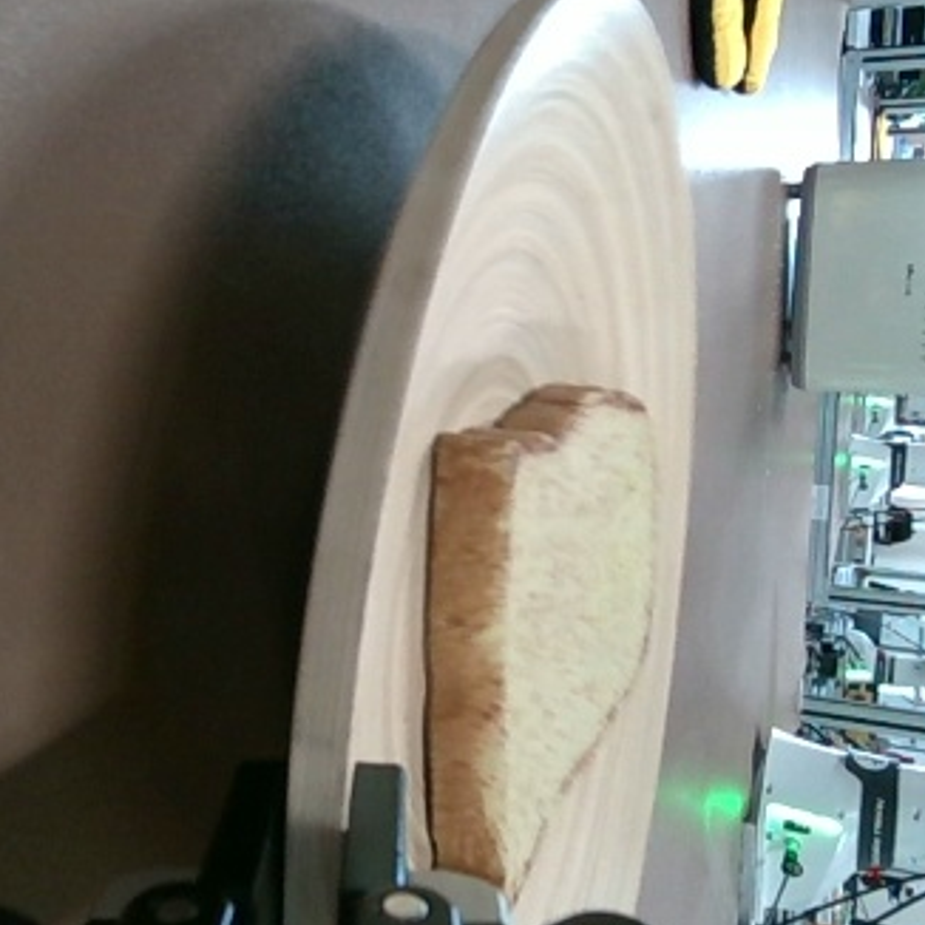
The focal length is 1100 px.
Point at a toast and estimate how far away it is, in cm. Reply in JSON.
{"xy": [568, 585], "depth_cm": 28.2}
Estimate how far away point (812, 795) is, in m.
1.196
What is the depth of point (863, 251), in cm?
114.1
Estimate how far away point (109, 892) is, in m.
0.170
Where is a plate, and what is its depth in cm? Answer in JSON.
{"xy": [523, 242], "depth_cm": 26.8}
